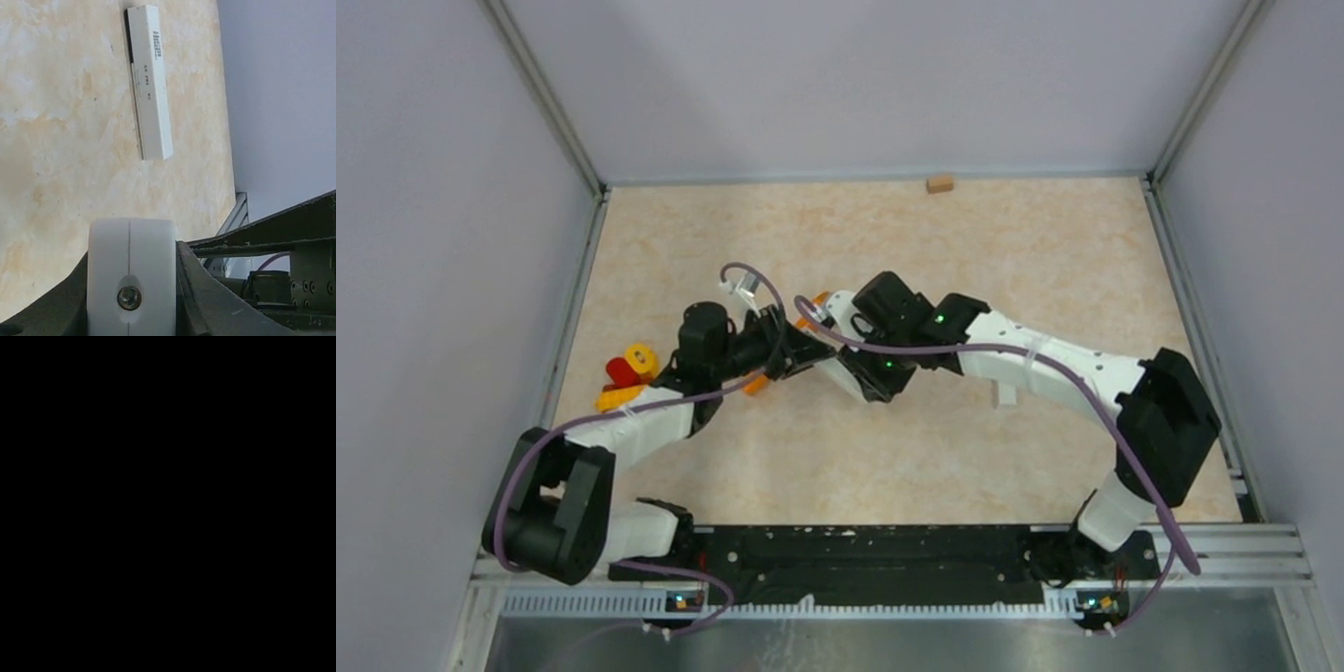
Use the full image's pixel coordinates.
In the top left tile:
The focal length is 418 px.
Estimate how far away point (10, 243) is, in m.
0.275
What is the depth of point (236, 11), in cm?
72.9
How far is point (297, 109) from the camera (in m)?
0.747
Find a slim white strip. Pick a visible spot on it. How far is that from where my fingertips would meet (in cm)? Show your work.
Where the fingertips would meet: pixel (141, 250), depth ≈ 14.9 cm
Slim white strip: pixel (151, 81), depth ≈ 41.4 cm
Ahead = object depth - fingertip depth = 41.4 - 14.9 = 26.5 cm
Right of the fingertips ≈ 1.0 cm
Down from the fingertips ≈ -13.4 cm
Total distance = √(ahead² + right² + down²) = √(26.5² + 1.0² + (-13.4)²) = 29.7 cm
